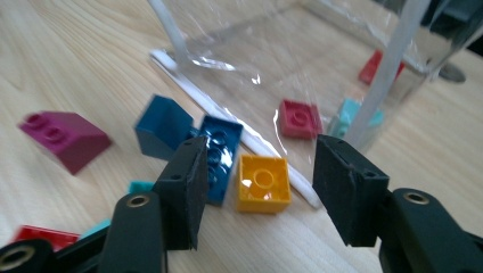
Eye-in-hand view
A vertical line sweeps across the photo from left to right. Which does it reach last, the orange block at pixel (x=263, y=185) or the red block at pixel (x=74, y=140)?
the orange block
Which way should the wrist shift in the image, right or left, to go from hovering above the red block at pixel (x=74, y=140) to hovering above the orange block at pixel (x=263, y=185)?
right
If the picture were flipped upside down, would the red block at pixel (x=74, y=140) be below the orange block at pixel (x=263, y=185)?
yes
